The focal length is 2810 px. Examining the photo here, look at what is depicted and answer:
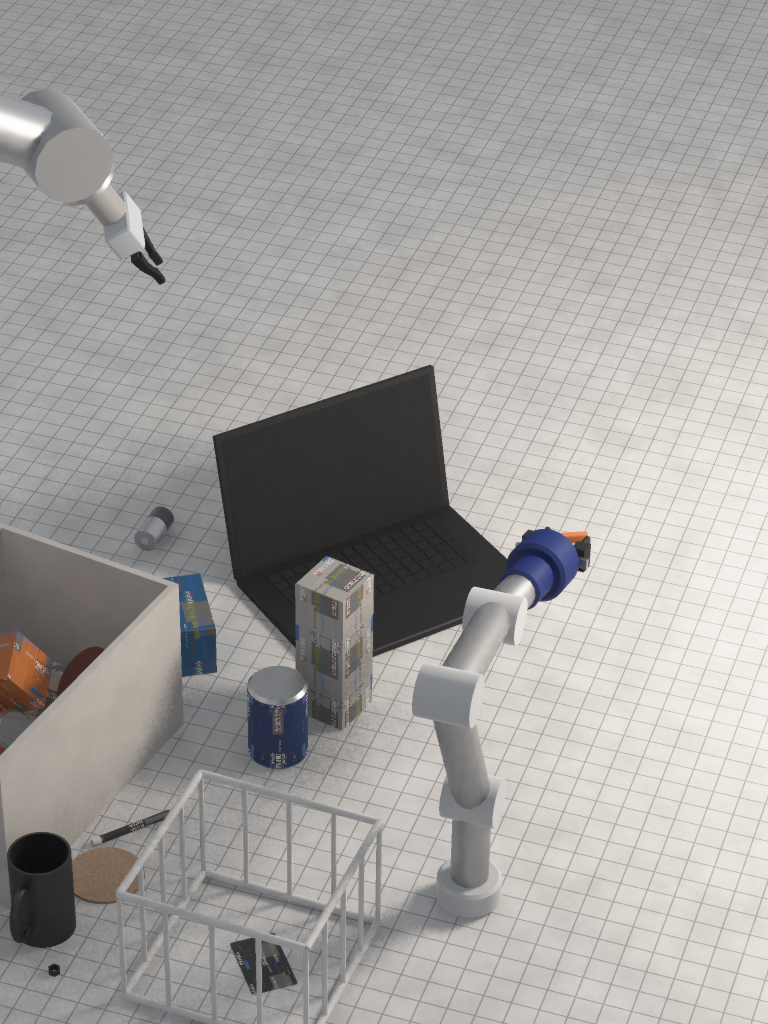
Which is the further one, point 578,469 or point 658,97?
point 658,97

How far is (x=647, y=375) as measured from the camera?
417.7 cm

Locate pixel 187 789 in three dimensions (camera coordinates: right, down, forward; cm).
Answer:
(-22.2, 31.3, 317.0)

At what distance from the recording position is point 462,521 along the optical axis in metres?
3.851

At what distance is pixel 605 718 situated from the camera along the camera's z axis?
3.535 metres

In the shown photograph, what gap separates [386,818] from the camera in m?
3.378

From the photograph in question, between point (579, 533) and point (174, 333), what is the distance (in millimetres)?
1024

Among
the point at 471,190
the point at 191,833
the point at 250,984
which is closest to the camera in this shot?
the point at 250,984

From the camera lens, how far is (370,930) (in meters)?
3.208

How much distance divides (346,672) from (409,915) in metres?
0.354

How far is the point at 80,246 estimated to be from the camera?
14.626ft

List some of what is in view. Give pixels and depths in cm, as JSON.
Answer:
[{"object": "laptop", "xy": [354, 508], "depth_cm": 380.3}, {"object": "pen", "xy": [129, 828], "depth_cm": 334.5}]

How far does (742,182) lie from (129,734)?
175.8cm

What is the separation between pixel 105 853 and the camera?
10.878ft

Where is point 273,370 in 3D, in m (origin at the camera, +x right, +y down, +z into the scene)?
(-0.164, -0.210, 4.174)

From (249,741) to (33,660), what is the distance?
30.0 cm

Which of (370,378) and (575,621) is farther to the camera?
(370,378)

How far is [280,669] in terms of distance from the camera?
343.1cm
